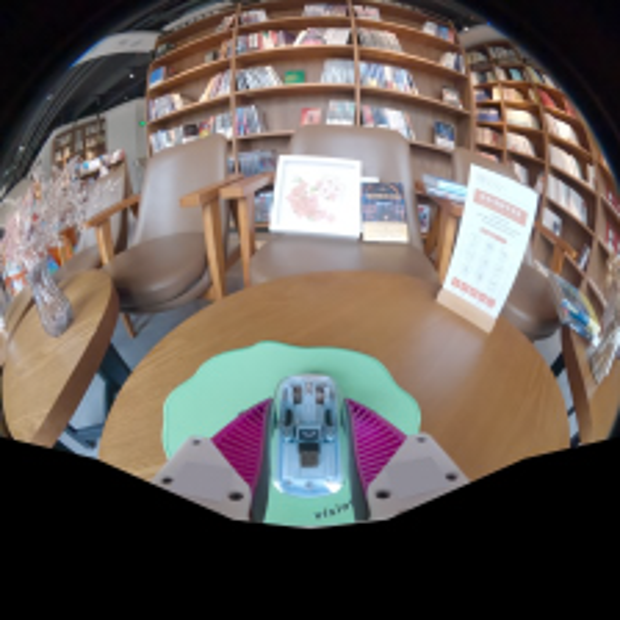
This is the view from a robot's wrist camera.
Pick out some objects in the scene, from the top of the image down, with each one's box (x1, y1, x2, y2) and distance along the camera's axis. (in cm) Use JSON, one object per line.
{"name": "book", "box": [302, 108, 321, 125], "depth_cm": 143.3}
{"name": "book", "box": [435, 122, 457, 149], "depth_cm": 125.0}
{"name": "brown leather chair", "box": [249, 125, 437, 285], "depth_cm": 73.9}
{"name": "brown leather chair", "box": [89, 136, 230, 313], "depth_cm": 63.3}
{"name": "framed floral picture", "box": [268, 155, 363, 238], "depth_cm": 76.7}
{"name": "white sign stand", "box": [437, 166, 537, 332], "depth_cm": 22.0}
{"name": "book", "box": [360, 183, 410, 244], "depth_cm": 74.4}
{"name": "book", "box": [418, 202, 432, 235], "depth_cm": 176.4}
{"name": "green placemat", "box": [163, 340, 421, 526], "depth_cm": 23.7}

